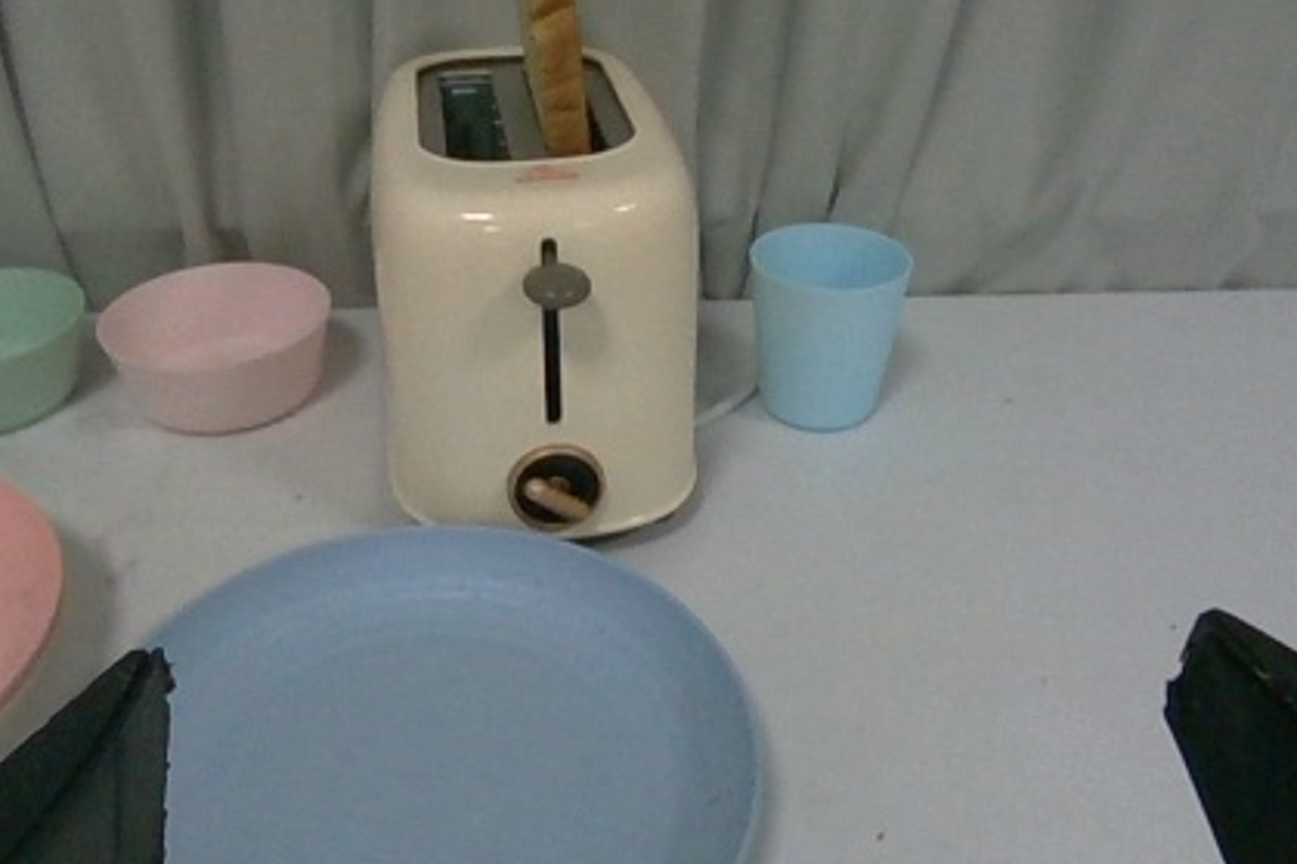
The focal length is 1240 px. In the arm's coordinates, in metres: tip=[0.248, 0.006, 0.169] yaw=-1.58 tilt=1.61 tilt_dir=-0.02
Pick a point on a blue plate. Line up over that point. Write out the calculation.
Blue plate: pixel (431, 785)
Going straight down, the gripper lands: below the image
Gap right in the image ≈ -0.045 m
Gap up in the image ≈ 0.226 m
Image right, in the arm's axes = (cos(yaw), sin(yaw)) = (cos(-1.58), sin(-1.58)) = (-0.009, -1.000)
Image up, in the arm's axes = (-sin(yaw), cos(yaw)) = (1.000, -0.009)
Move = gap right × image right + gap up × image up = -0.045 × (-0.009, -1.000) + 0.226 × (1.000, -0.009) = (0.226, 0.043) m
Target = tip + move = (0.248, 0.006) + (0.226, 0.043) = (0.474, 0.049) m
Distance to move = √(0.226² + 0.043²) = 0.230 m
Lined up before the move (within 0.02 m)? 0.230 ≥ 0.02, so no
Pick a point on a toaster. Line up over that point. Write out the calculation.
Toaster: pixel (468, 342)
Going straight down, the gripper lands: below the image
Gap right in the image ≈ -0.031 m
Gap up in the image ≈ 0.346 m
Image right, in the arm's axes = (cos(yaw), sin(yaw)) = (cos(-1.58), sin(-1.58)) = (-0.009, -1.000)
Image up, in the arm's axes = (-sin(yaw), cos(yaw)) = (1.000, -0.009)
Move = gap right × image right + gap up × image up = -0.031 × (-0.009, -1.000) + 0.346 × (1.000, -0.009) = (0.346, 0.028) m
Target = tip + move = (0.248, 0.006) + (0.346, 0.028) = (0.594, 0.034) m
Distance to move = √(0.346² + 0.028²) = 0.347 m
Lined up before the move (within 0.02 m)? 0.347 ≥ 0.02, so no
